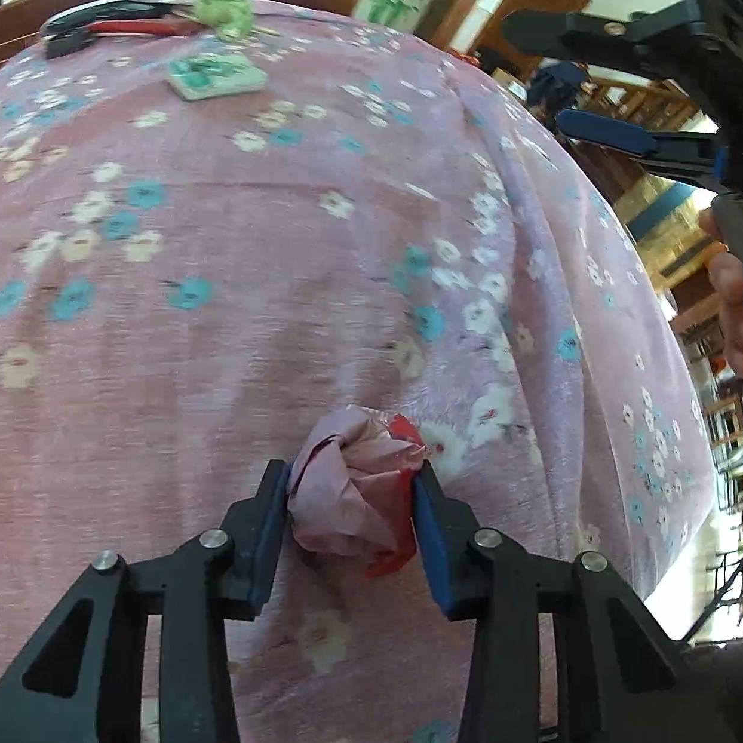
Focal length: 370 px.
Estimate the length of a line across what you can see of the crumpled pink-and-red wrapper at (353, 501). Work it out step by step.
Physical size ≈ 4.9 cm
Opposite edges: (347, 557), (364, 407)
Size in pixels = √((364 − 347)² + (557 − 407)²) = 151 px
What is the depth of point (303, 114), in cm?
24.0
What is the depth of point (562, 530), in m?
0.159
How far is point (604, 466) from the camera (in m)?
0.201
